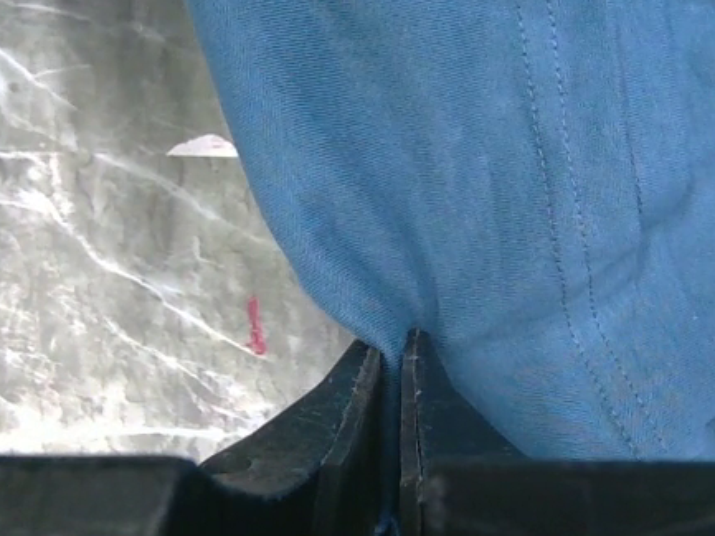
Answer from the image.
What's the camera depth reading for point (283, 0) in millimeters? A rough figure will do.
about 143 millimetres
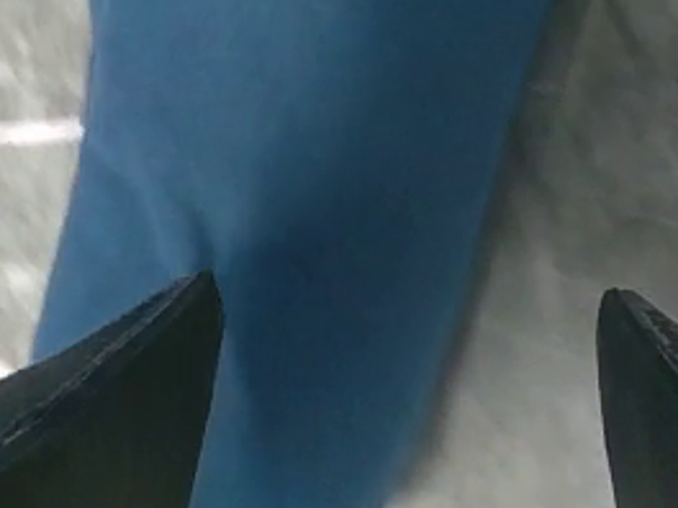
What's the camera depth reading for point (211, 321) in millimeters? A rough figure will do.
about 151 millimetres
